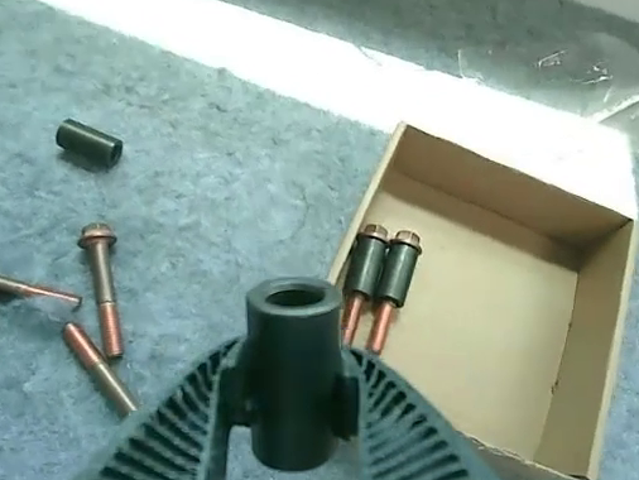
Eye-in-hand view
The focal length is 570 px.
Is the surface at (x=239, y=144) in front of the surface at (x=185, y=414), as seen from the camera? Return JSON. Answer: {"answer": false}
I want to know how far the surface at (x=310, y=252) is from the camera. (Unit: centimetres) Return JSON. Answer: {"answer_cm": 34.4}
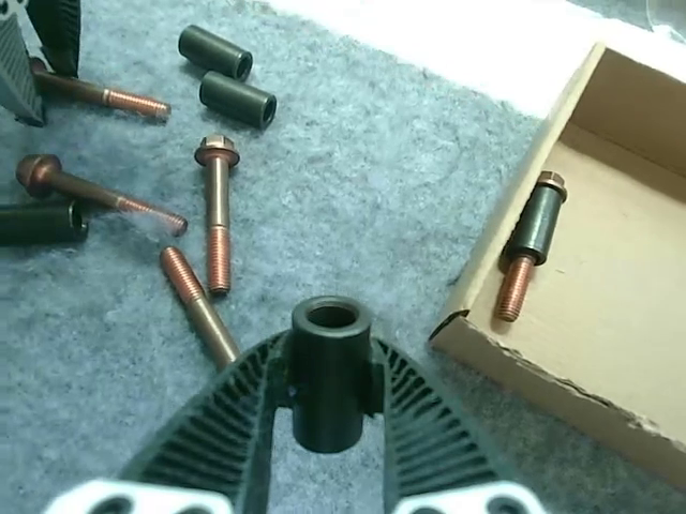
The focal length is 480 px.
Is the surface at (x=471, y=363) in front of the surface at (x=282, y=56), as seen from the camera? Return JSON. Answer: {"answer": true}
I want to know how far the surface at (x=583, y=235) is from the camera. (Unit: centimetres) Return JSON. Answer: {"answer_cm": 23.6}
